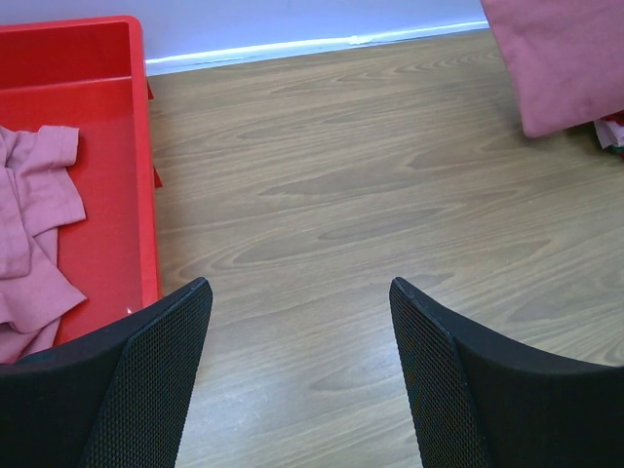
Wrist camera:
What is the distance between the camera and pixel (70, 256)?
39.0 centimetres
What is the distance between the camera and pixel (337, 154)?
48.4 centimetres
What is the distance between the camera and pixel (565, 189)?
48.2 centimetres
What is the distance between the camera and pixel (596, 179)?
49.3 centimetres
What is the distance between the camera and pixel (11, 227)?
37.2 centimetres
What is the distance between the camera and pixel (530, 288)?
41.3 centimetres
